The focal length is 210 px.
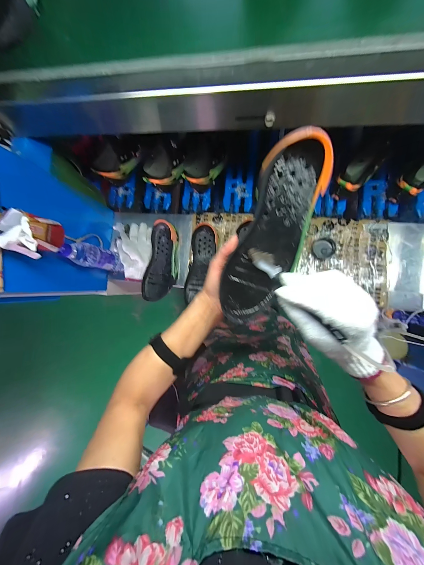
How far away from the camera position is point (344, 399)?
505 mm

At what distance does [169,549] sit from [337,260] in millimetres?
659

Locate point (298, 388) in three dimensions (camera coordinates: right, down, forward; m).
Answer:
(0.146, 0.180, 0.364)

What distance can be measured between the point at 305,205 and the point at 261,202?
6.4cm

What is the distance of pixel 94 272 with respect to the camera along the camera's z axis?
68.8 centimetres

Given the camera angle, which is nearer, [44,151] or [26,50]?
[26,50]

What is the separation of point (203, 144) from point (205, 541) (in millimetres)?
715

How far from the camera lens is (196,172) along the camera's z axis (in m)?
0.62

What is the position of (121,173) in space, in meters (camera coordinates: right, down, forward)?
(-0.298, -0.359, 0.707)

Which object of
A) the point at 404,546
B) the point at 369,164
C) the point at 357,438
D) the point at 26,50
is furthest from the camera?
the point at 369,164

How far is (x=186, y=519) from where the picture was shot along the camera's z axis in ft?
0.52

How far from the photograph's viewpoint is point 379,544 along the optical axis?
15.3cm

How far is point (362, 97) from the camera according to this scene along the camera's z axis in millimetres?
679

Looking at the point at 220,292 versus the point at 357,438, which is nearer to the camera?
the point at 220,292

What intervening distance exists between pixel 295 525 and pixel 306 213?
1.050ft

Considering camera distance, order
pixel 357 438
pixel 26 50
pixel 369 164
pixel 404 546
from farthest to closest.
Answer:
pixel 369 164 → pixel 357 438 → pixel 26 50 → pixel 404 546

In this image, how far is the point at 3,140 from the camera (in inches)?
17.20

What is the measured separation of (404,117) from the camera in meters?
0.65

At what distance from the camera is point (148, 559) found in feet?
0.47

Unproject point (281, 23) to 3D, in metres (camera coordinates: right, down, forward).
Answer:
(0.114, -0.424, 0.351)

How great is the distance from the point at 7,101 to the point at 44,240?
28.5 centimetres

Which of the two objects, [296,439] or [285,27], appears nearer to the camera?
[296,439]

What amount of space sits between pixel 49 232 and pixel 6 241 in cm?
7.2
